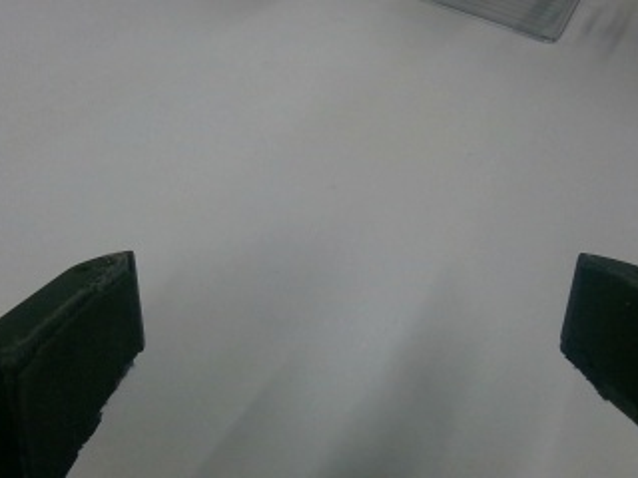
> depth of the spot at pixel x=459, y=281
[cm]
17.2
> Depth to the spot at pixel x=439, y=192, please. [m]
0.201
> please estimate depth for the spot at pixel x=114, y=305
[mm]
78
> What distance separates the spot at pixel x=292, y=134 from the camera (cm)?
21.8
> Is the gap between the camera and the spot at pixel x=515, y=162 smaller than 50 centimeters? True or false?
true
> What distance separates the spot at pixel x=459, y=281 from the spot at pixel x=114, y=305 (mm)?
132
